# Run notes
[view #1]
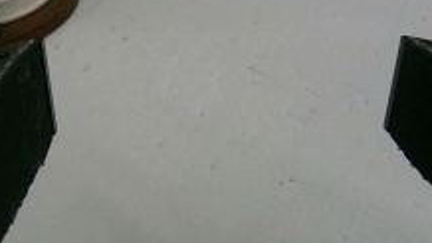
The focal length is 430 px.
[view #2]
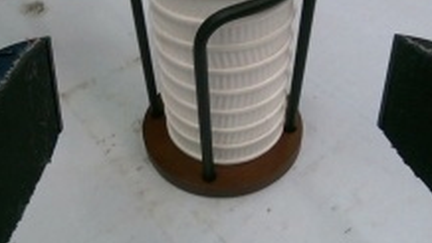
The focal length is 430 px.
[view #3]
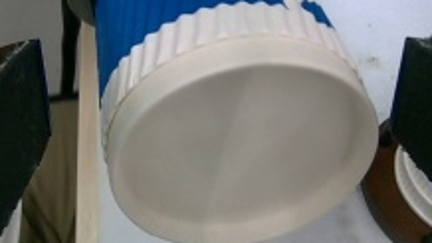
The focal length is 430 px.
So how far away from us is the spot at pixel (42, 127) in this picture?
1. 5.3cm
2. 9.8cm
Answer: 2.
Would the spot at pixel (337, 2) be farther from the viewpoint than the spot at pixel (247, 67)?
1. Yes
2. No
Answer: 1.
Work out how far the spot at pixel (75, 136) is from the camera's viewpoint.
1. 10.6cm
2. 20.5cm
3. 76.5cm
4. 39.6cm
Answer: 4.
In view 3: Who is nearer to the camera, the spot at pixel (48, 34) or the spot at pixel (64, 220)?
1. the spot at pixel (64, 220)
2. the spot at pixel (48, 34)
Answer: 1.
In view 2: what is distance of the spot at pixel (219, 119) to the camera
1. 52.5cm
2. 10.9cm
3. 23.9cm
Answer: 3.
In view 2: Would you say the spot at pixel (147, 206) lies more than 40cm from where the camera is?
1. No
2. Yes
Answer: 1.
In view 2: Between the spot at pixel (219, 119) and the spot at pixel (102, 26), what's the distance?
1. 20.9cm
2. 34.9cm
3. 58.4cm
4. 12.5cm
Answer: 1.
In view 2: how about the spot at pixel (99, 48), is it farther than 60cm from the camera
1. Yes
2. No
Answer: 2.
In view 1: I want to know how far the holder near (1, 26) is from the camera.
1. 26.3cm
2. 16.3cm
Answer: 1.
